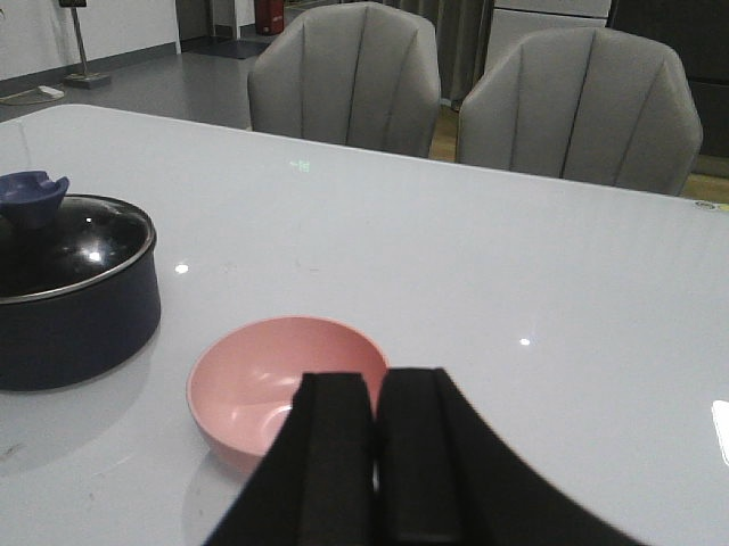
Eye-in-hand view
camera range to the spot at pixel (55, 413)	411 mm
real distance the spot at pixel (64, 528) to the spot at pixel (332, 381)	315 mm
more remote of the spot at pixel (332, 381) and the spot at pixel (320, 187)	the spot at pixel (320, 187)
